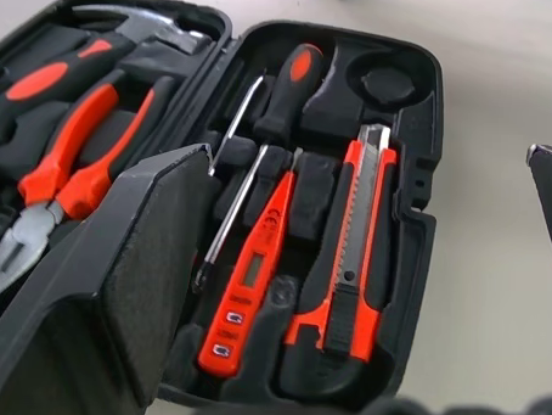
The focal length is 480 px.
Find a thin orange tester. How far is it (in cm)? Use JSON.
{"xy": [248, 270], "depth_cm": 22.1}
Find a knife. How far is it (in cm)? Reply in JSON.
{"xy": [350, 257], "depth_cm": 22.6}
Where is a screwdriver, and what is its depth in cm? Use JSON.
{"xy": [287, 91], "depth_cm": 29.7}
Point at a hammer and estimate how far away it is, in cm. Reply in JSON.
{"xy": [127, 27], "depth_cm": 33.8}
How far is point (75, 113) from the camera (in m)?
0.273
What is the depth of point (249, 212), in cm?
24.6
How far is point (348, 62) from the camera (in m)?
0.323
